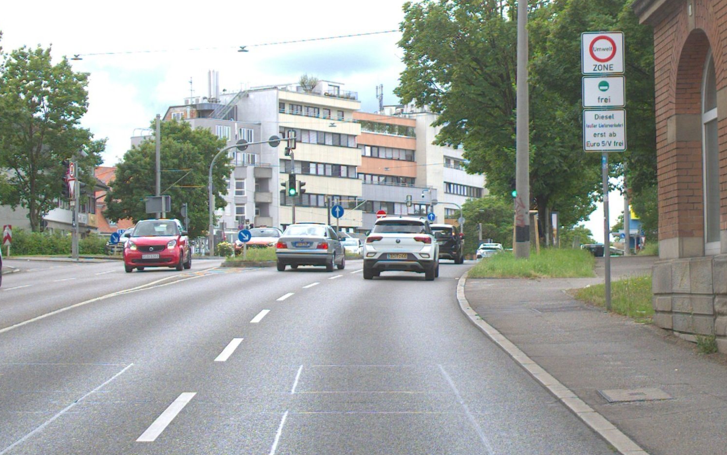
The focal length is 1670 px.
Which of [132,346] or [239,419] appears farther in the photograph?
[132,346]

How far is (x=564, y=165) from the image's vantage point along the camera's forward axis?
180 ft

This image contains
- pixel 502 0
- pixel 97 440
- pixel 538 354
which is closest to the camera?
pixel 97 440

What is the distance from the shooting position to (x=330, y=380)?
1537 cm

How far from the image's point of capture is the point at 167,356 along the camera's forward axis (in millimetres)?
17458

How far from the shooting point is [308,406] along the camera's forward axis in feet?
43.0

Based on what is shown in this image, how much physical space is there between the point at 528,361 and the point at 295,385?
120 inches

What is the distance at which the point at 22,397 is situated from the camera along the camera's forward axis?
13.7 m

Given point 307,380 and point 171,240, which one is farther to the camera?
point 171,240

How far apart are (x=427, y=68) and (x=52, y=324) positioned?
108 ft

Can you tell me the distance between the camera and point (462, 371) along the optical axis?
16063 mm

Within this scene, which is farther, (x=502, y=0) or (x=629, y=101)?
(x=502, y=0)

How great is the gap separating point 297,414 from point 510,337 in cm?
760

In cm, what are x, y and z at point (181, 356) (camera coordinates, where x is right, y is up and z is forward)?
(-192, -136, 1766)

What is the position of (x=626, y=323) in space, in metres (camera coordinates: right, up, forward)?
(3.39, -1.22, 21.52)

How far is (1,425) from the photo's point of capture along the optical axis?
1197cm

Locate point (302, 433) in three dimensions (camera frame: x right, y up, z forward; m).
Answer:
(-0.43, -1.44, 11.77)

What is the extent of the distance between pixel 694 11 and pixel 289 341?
6035mm

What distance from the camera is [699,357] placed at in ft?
54.8

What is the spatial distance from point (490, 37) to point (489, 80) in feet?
5.21

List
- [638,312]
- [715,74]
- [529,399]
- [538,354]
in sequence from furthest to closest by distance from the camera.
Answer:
[638,312] → [715,74] → [538,354] → [529,399]

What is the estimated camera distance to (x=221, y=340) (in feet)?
64.4

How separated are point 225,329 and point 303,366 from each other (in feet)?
16.7
